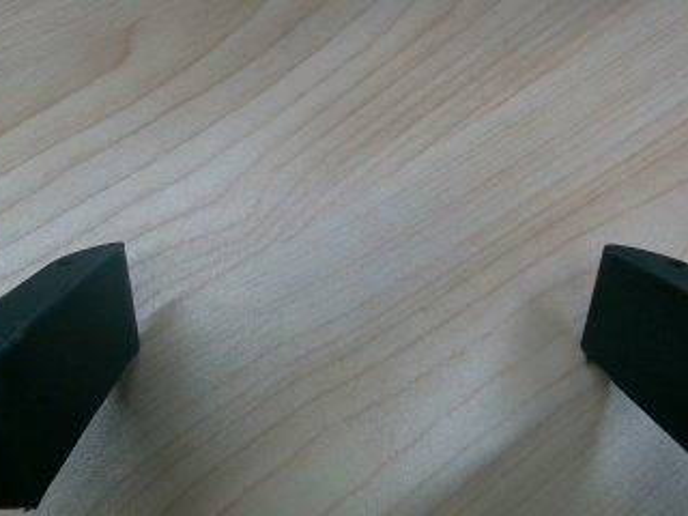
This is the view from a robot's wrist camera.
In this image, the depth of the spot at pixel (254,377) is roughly 4.9 inches.
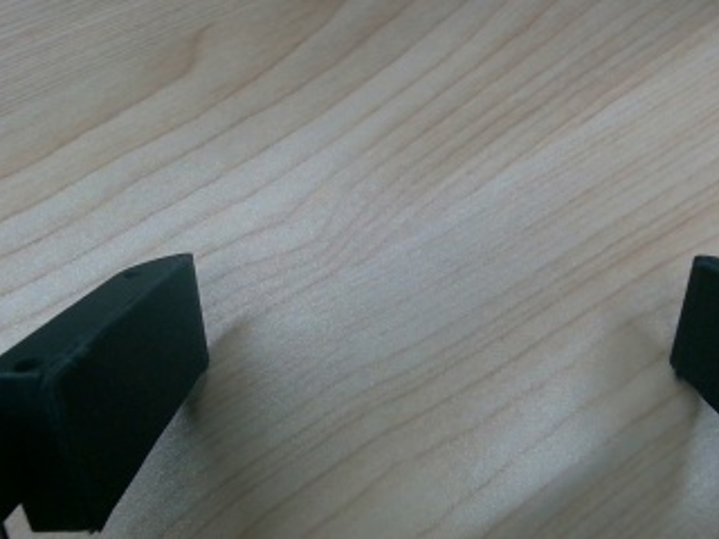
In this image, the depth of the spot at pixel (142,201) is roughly 6.0 inches.
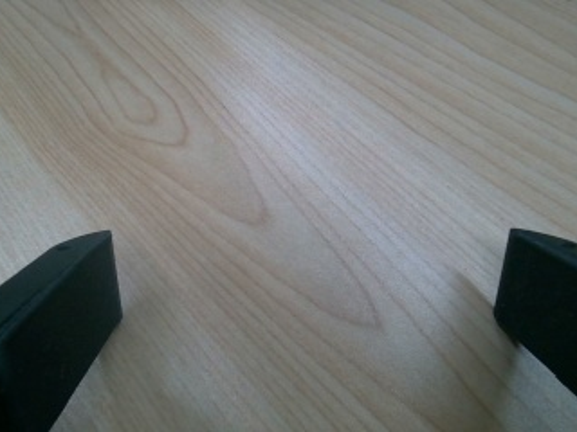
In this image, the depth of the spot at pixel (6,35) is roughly 4.6 inches.
